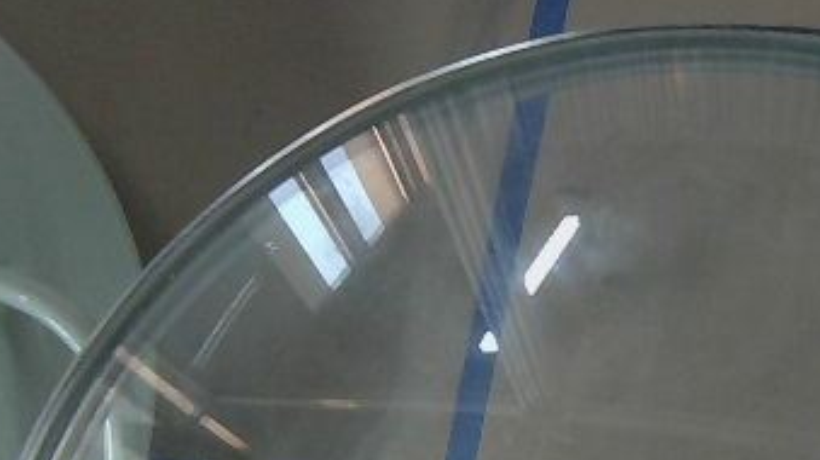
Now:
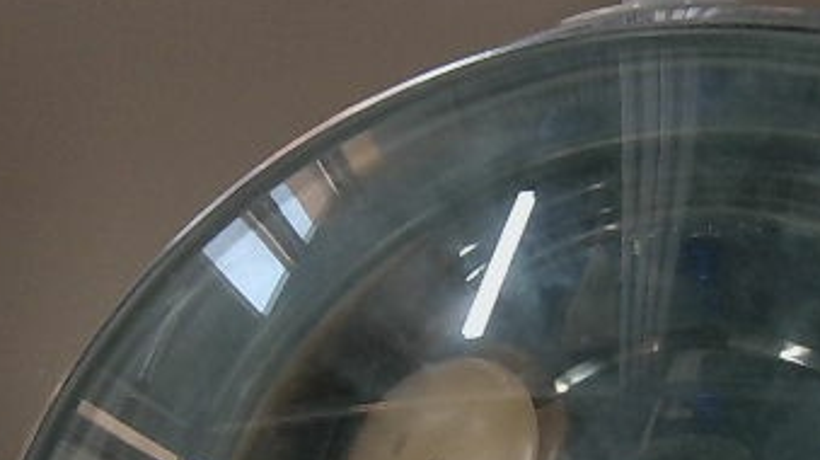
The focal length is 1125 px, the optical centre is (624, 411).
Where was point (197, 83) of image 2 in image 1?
out of view
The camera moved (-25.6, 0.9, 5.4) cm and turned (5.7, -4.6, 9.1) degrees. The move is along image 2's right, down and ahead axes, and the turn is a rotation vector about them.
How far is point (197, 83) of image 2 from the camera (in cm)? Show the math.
Same point in image 1: out of view, so can't triangulate
Depth ≈ 32.3 cm
